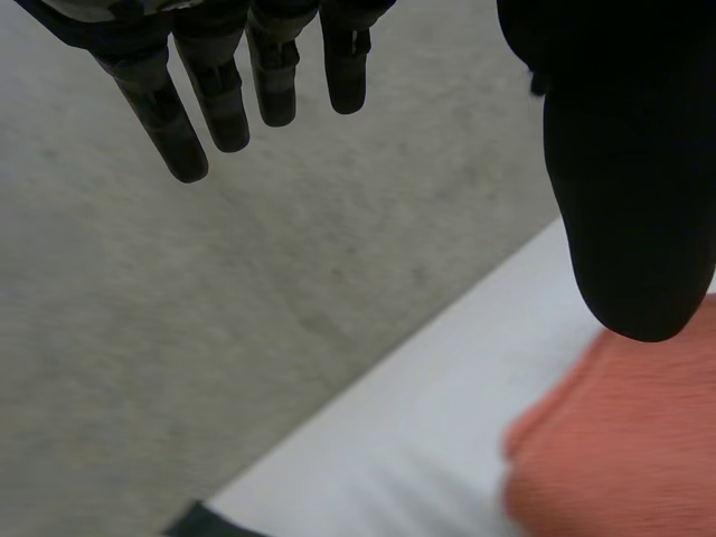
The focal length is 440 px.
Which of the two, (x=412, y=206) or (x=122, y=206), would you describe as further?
(x=412, y=206)

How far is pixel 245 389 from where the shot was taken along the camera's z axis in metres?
0.610

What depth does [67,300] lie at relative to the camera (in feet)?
1.796

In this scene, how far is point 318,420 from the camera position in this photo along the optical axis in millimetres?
612

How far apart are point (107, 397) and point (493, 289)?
0.549 metres

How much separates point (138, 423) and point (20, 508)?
15.0cm

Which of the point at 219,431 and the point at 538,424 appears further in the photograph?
the point at 219,431

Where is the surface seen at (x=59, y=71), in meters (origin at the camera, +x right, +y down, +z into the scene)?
(-0.389, -0.262, 0.565)

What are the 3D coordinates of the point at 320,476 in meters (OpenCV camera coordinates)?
(-0.040, 0.210, 0.451)

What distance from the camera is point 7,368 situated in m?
0.522

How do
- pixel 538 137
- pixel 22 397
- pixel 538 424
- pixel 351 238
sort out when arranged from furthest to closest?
pixel 538 137 → pixel 351 238 → pixel 22 397 → pixel 538 424

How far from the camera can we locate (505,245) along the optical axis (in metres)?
0.774

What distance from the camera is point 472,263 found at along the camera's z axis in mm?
748

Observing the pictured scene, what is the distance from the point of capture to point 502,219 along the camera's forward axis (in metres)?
0.776

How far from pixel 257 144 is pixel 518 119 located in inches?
18.97

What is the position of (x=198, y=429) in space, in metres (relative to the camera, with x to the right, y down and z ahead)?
(-0.215, 0.210, 0.586)

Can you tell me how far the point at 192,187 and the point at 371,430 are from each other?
402 mm

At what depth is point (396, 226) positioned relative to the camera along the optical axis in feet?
2.317

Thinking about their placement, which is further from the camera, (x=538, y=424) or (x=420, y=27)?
(x=420, y=27)

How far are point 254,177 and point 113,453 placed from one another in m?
0.410

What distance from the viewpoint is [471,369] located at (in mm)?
464

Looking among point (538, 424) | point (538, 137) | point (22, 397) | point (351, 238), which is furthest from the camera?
point (538, 137)

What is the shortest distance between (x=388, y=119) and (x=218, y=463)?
1.893ft
